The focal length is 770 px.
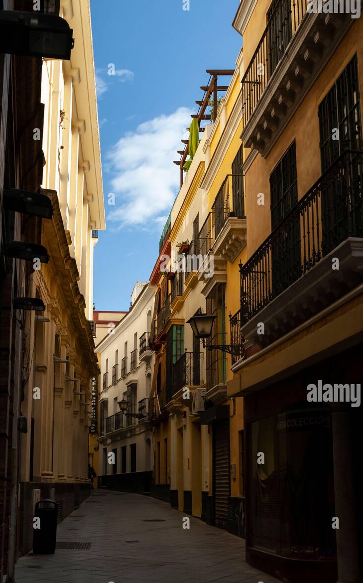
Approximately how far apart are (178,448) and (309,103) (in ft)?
65.4

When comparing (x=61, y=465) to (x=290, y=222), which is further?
(x=61, y=465)

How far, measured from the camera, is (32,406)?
59.7 ft

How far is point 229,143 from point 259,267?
867 cm

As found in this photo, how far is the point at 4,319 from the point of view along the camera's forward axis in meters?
8.60

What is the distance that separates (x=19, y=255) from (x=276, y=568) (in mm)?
5751

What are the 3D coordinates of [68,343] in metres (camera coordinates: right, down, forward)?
(-3.74, 1.71, 25.66)

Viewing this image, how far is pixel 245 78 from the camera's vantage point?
565 inches

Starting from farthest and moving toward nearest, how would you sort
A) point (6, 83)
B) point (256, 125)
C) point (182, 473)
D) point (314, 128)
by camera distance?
point (182, 473)
point (256, 125)
point (314, 128)
point (6, 83)

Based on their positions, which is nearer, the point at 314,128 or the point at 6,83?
the point at 6,83

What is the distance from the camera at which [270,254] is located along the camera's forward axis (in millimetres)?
12066

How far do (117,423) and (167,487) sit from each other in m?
17.2

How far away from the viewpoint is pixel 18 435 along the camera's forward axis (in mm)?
11450

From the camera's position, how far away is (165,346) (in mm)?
32862

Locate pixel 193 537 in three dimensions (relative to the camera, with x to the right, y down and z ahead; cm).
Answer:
(28, 551, 1734)

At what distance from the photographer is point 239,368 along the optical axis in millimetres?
14087

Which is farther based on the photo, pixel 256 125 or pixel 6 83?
pixel 256 125

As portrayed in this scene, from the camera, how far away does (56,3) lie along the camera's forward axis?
8564mm

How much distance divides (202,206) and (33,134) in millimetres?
15596

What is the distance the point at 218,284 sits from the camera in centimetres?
2040

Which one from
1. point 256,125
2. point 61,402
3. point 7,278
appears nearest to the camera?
point 7,278

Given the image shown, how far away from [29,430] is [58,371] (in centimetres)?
664

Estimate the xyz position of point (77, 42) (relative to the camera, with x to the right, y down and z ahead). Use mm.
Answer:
(-3497, -8359, 25919)
